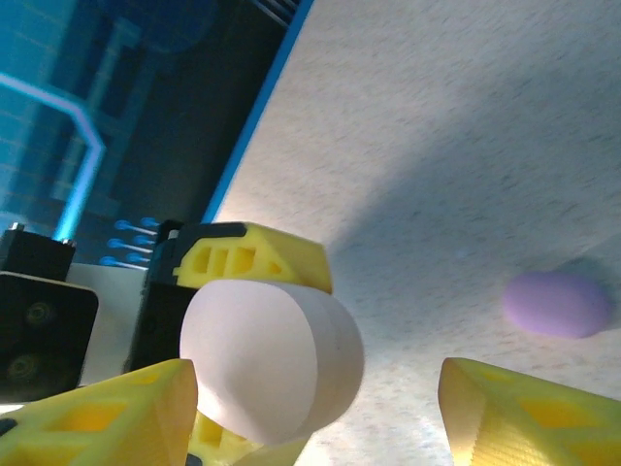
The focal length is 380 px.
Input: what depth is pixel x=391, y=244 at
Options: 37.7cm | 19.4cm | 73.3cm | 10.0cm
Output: 37.7cm
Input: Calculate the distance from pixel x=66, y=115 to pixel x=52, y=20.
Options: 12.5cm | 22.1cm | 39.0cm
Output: 12.5cm
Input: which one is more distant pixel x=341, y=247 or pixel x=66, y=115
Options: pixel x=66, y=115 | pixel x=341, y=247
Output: pixel x=66, y=115
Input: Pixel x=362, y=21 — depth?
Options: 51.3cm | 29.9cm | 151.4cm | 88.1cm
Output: 51.3cm
